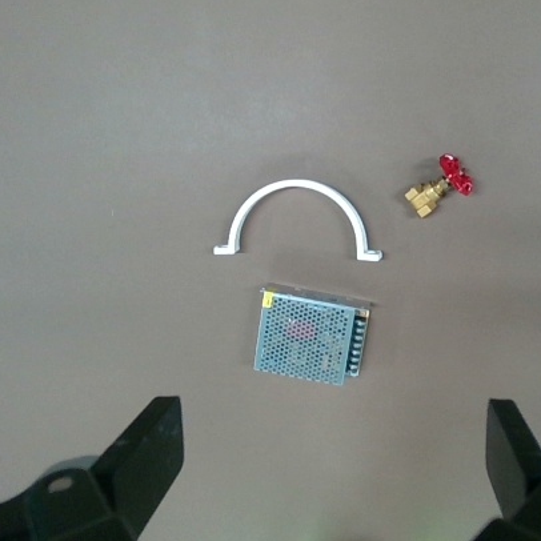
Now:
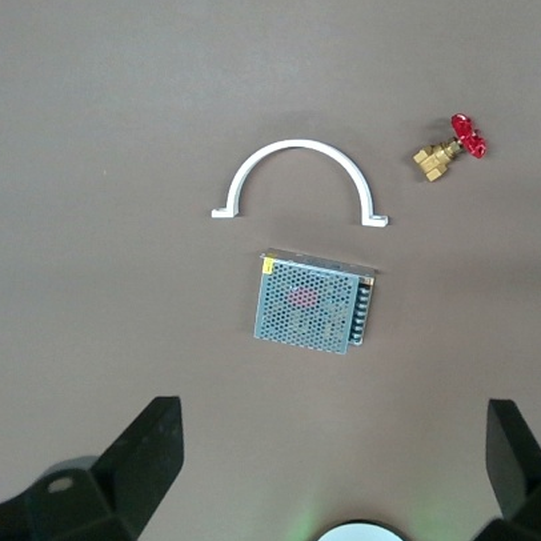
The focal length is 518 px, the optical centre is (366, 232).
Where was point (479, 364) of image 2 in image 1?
[472, 393]
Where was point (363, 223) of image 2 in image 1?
[358, 257]
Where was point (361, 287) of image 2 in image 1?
[357, 319]
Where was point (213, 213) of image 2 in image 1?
[215, 250]
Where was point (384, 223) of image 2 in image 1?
[378, 257]
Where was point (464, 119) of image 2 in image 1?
[451, 158]
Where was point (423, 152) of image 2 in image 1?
[413, 190]
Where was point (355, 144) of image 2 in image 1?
[349, 183]
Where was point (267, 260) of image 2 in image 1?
[266, 294]
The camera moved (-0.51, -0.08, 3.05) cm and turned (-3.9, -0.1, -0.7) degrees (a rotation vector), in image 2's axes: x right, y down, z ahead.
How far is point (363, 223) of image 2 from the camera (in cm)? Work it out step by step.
In image 1: (358, 257)
Lens distortion: small
Without the rotation = (358, 257) rotated by (3.9, 0.1, 0.7) degrees = (359, 222)
Parallax in x = 359 - 363 = -4 px, too small to triangulate
Estimated depth ~ 57.4 cm
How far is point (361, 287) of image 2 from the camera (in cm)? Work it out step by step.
In image 1: (357, 319)
Lens distortion: small
Without the rotation = (357, 319) rotated by (3.9, 0.1, 0.7) degrees = (357, 283)
Parallax in x = 357 - 361 = -4 px, too small to triangulate
Estimated depth ~ 58.9 cm
